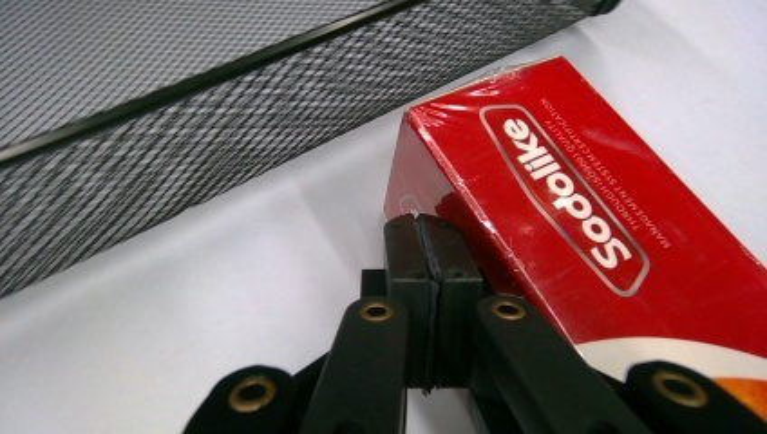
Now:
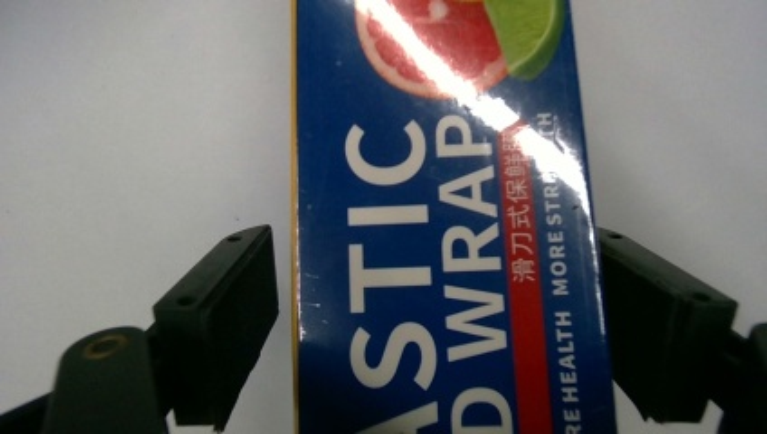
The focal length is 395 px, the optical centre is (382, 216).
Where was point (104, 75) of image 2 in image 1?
[178, 416]
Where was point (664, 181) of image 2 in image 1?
out of view
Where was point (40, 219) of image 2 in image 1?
out of view
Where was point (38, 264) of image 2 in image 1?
out of view
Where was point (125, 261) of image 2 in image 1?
out of view
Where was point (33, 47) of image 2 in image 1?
[106, 365]
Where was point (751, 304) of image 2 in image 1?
out of view
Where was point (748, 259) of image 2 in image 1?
out of view
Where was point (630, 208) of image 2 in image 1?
out of view
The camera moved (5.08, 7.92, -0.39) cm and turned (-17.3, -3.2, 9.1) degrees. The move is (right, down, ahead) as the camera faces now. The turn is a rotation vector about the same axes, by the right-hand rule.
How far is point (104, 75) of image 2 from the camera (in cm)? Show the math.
Same point in image 1: (178, 416)
Lens distortion: small
With the camera's turn undone = (178, 416) rotated by (17.3, 3.2, -9.1) degrees = (245, 304)
Parallax in y = 304 - 75 = 229 px
Pixels from centre = 304 - 216 = 88 px
Depth = (focal length · move down - pixels from centre · move ahead) / parallax = (395 · 7.92 - 88 · (-0.39)) / 229 = (3128.4 - (-34.32)) / 229 = 3162.72 / 229 = 13.8 cm
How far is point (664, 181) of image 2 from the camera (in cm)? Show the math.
Same point in image 1: out of view, so can't triangulate
Estimated depth ≈ 12.3 cm
